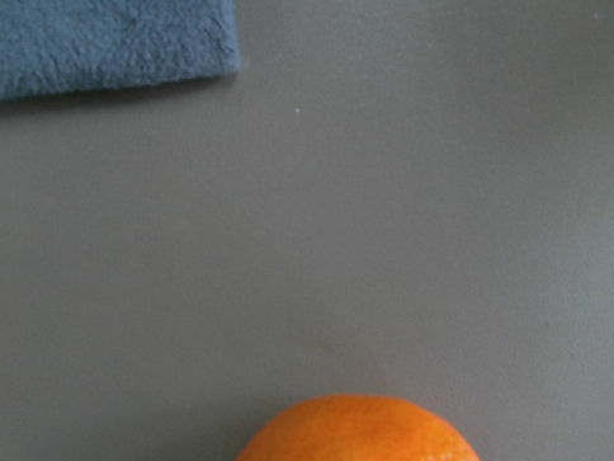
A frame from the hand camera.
Q: please estimate depth for the surface at <33, 417>
In cm, please. Round it.
A: 17 centimeters
Q: What's the z-distance of the surface at <609, 247> from the camera in cm? Round it.
A: 17 centimeters
Q: From where this photo was taken, how far away is the surface at <504, 389> in cm? Round it.
A: 17 centimeters
Q: How far does the camera sit from the surface at <85, 450> in cm? Round it.
A: 17 centimeters
Q: Along the viewing direction, how far away is the surface at <256, 239> in cm? Round it.
A: 17 centimeters
Q: From where this photo was taken, how far away is the surface at <78, 28> in cm? Round it.
A: 17 centimeters
Q: Let me know the depth of the surface at <523, 20>. In cm, please. Round it.
A: 17 centimeters
